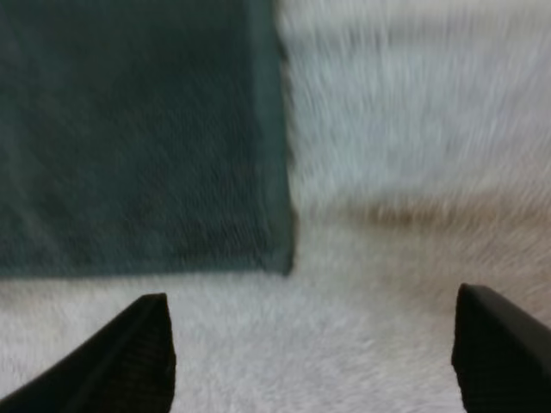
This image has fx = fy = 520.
(1) How far apart are the surface at (334, 18) and the surface at (144, 151) in real space, point to point, in inches? Answer in a sentence.
Solution: I'd say 4.0 inches.
(2) Estimate how far from the lens the surface at (144, 151) is. (Unit: inches) Answer in a sentence.
Solution: That's 9.3 inches.
(3) What depth does the camera see the surface at (270, 28) at, in inches? Tell me briefly.
Solution: Estimated at 8.0 inches.
(4) How far away from the viewer does the surface at (314, 32) sit, in inches? Tell me briefly.
Solution: Roughly 7.6 inches from the viewpoint.
(5) Which of the surface at (334, 18) and the surface at (197, 367) is the camera farther from? Answer in a sentence.
Solution: The surface at (197, 367) is the more distant one.
(6) Quick check: how far is the surface at (197, 367) from the surface at (206, 38), in inches? Tell me briefly.
Solution: Roughly 5.6 inches in a straight line.
